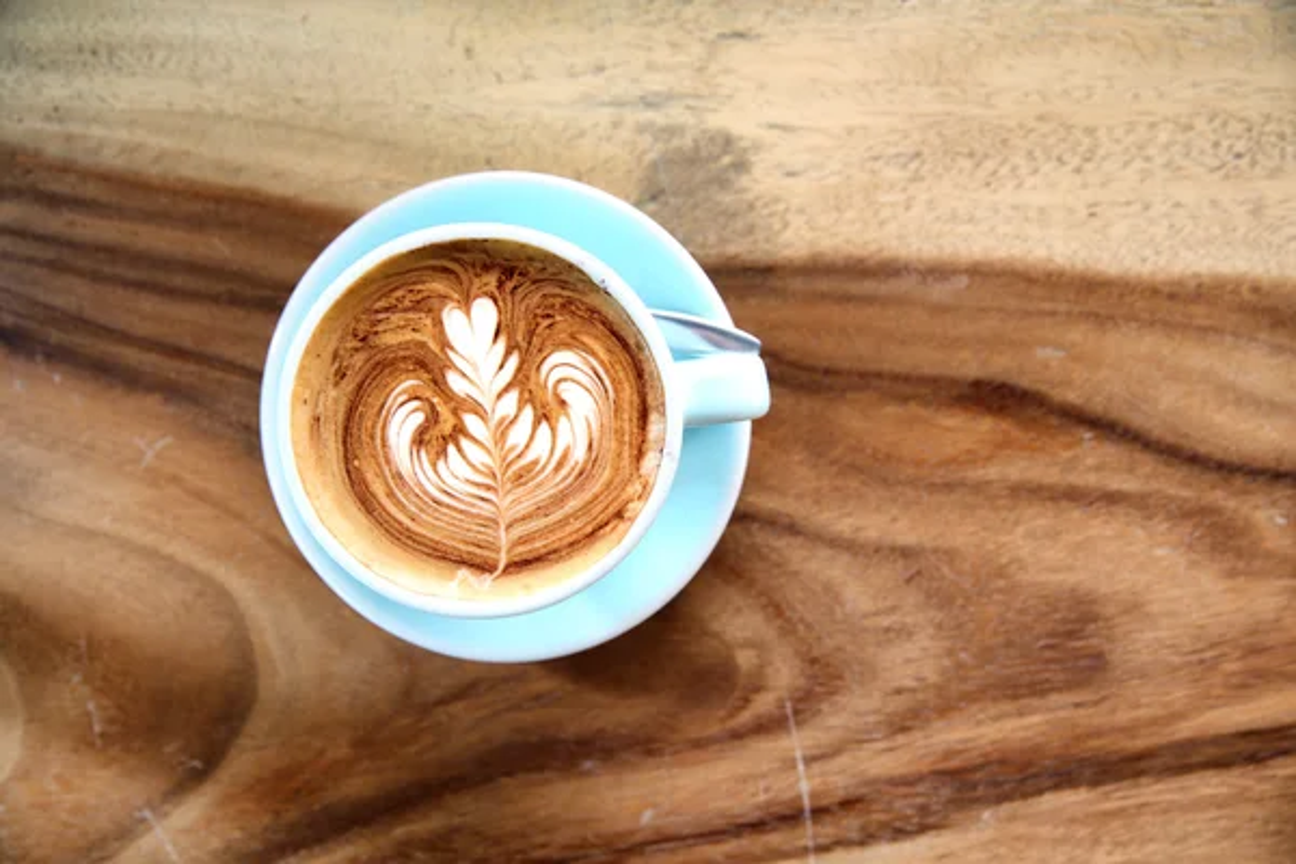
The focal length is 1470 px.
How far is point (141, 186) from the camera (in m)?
0.497
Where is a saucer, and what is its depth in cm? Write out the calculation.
Location: (698, 456)
Edges: (495, 171), (582, 646)
Apparent size = sqrt((582 - 495)**2 + (646 - 171)**2) = 483 px
Actual size ~ 14.8 cm
Depth = focal length * actual size / apparent size = 1470 * 14.8 / 483 = 45.0 cm
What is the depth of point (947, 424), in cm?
49.9
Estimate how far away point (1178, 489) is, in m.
0.503
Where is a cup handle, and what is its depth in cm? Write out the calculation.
Location: (722, 387)
Edges: (675, 383), (767, 389)
Apparent size = sqrt((767 - 675)**2 + (389 - 383)**2) = 92 px
Actual size ~ 2.6 cm
Depth = focal length * actual size / apparent size = 1470 * 2.6 / 92 = 41.5 cm
